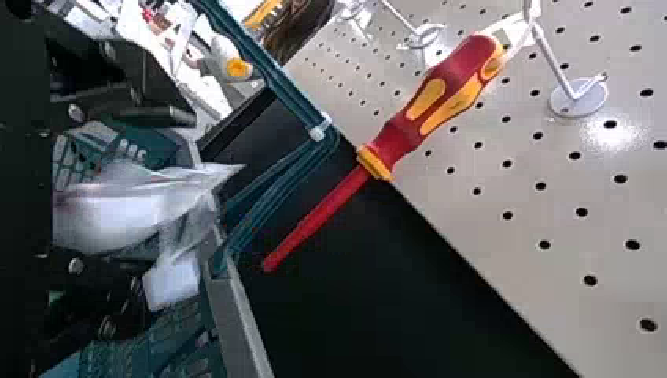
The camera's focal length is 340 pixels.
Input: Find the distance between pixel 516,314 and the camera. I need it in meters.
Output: 0.205 meters
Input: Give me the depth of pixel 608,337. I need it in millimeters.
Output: 173 millimeters
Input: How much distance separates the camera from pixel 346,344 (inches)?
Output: 10.0 inches
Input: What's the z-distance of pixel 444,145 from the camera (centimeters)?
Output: 29.0 centimeters
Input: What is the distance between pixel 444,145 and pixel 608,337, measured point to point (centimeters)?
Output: 16.9 centimeters
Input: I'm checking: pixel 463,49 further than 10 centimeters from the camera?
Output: Yes
